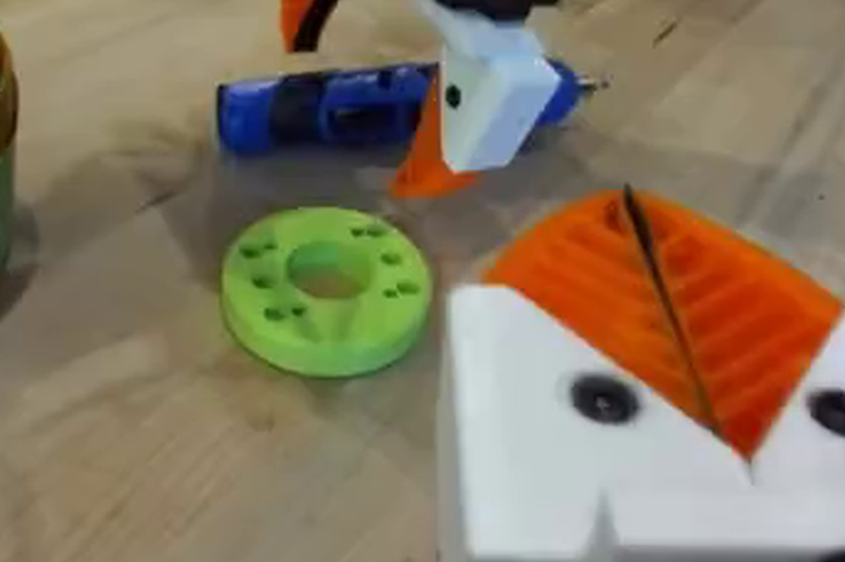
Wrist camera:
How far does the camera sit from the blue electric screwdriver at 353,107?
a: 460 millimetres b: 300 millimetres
a
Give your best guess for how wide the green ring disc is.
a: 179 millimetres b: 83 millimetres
b
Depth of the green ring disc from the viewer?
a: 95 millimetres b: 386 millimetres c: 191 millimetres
b
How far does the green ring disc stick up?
20 millimetres
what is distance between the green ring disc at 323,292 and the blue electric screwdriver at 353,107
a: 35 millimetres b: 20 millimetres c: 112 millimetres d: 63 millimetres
c
